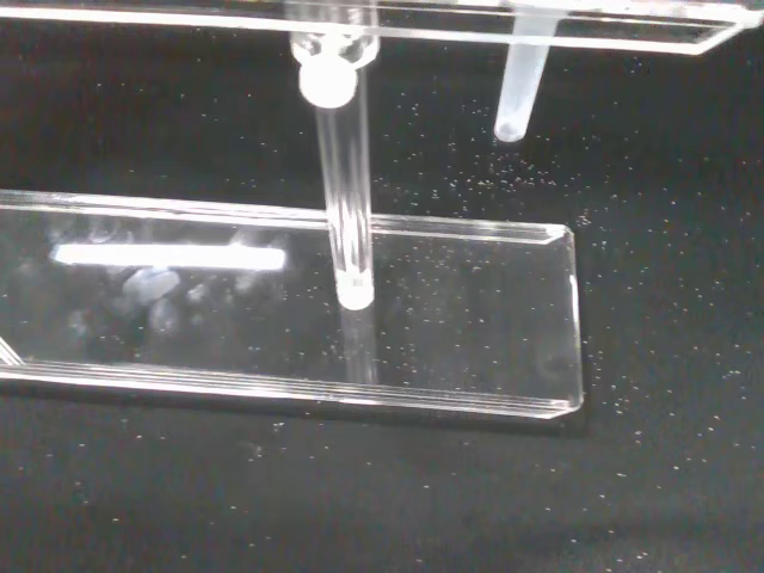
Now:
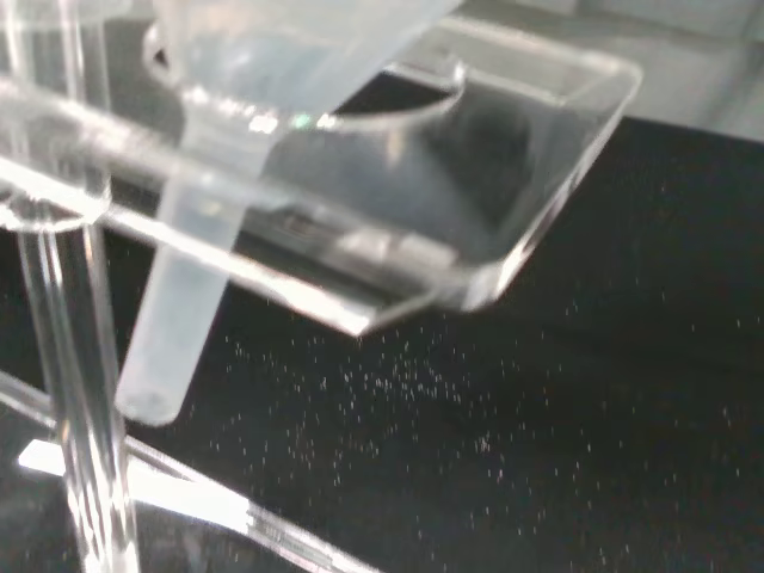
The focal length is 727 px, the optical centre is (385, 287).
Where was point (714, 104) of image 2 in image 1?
out of view
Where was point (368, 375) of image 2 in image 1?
[469, 178]
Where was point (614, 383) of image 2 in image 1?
[685, 135]
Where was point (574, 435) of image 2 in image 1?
[659, 194]
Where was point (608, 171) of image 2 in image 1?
out of view
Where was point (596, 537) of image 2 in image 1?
[692, 280]
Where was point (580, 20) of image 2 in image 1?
out of view
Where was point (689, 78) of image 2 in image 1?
out of view
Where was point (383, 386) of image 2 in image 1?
[486, 186]
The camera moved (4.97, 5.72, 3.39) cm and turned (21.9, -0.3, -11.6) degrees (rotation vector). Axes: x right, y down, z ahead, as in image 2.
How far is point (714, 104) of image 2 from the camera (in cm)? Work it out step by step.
Match in image 1: out of view, so can't triangulate
Depth: about 98.4 cm
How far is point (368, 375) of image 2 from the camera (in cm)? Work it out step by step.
Match in image 1: (469, 178)
Lens distortion: small
With the camera's turn undone = (469, 178) rotated by (-21.9, 0.3, 11.6) degrees = (467, 478)
Disparity in y = 478 - 375 = 103 px
Pixels from centre = 478 - 287 = 191 px
Depth = (focal length * move down - pixels from centre * move ahead) / disparity = (727 * 5.72 - 191 * 3.39) / 103 = (4158.44 - 647.49) / 103 = 3510.95 / 103 = 34.1 cm
